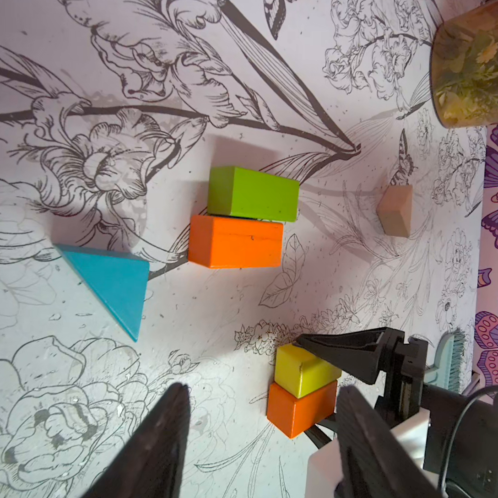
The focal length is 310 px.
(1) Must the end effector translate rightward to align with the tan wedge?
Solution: yes
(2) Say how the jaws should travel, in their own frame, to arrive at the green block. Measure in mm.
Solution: left: 9 mm, up: 15 mm, forward: 131 mm
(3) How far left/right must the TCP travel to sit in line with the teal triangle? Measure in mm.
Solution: left: 76 mm
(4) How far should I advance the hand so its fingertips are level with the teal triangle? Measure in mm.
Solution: about 61 mm
